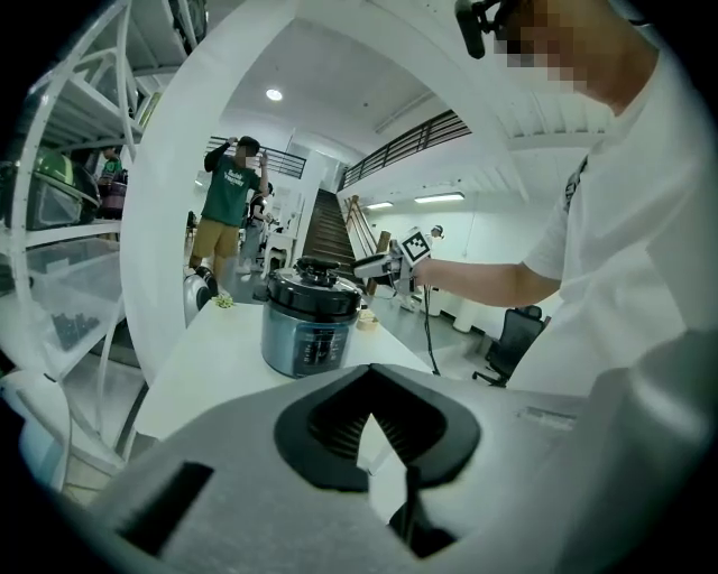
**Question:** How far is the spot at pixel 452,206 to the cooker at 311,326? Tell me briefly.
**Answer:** About 398 centimeters.

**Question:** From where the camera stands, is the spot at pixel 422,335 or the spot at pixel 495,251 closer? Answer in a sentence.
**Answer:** It's the spot at pixel 422,335.

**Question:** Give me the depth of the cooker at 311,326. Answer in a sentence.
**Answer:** The cooker at 311,326 sits about 33 centimeters away.

